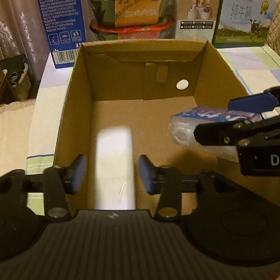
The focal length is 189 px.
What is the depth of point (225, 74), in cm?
22.9
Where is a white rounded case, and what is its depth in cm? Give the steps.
Location: (114, 164)
Opposite edges: (95, 168), (133, 168)
Apparent span = 133 - 95 = 38 px
Physical span: about 5.5 cm
Distance from the camera = focal length * physical span / apparent span = 189 * 5.5 / 38 = 27.4 cm
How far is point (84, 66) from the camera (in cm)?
29.0
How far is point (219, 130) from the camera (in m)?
0.120
